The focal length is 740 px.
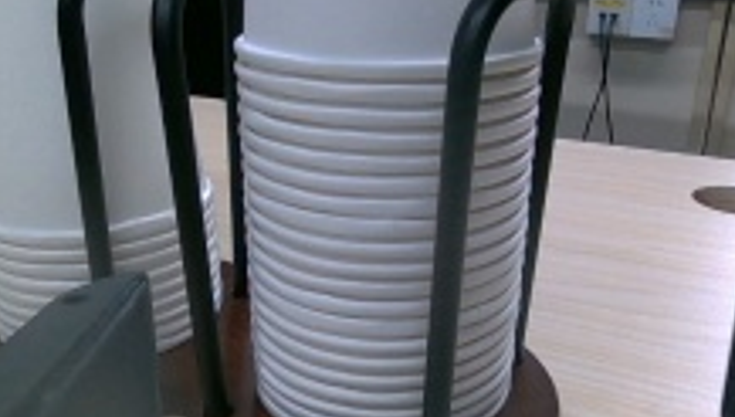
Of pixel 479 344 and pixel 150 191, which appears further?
pixel 150 191

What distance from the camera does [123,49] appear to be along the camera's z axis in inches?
8.11

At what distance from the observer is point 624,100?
1.556 m

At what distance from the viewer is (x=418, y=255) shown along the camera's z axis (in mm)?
166

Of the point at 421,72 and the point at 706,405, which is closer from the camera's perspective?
the point at 421,72

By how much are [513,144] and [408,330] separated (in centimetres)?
5.0

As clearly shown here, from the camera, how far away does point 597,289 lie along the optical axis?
0.297m

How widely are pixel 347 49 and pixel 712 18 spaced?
1.486m

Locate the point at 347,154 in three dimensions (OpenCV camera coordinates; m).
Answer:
(-0.004, -0.011, 0.158)

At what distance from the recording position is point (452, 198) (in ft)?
0.473

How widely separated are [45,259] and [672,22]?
1.449 m

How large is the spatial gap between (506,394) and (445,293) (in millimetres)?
66

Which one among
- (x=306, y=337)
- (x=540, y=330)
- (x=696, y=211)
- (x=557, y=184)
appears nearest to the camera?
(x=306, y=337)

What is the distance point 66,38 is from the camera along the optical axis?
182 mm

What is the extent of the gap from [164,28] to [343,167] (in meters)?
0.049

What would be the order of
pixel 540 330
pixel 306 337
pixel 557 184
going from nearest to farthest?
pixel 306 337 < pixel 540 330 < pixel 557 184

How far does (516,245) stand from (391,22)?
0.067 m

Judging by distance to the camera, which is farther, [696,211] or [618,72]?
[618,72]

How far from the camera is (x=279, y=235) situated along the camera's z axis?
0.174 meters

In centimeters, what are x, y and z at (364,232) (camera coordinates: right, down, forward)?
(-0.1, 0.5, 16.3)

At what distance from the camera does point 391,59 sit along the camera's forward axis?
0.496ft

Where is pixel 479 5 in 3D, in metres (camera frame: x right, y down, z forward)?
(0.020, -0.036, 0.134)

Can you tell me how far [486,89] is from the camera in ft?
0.519
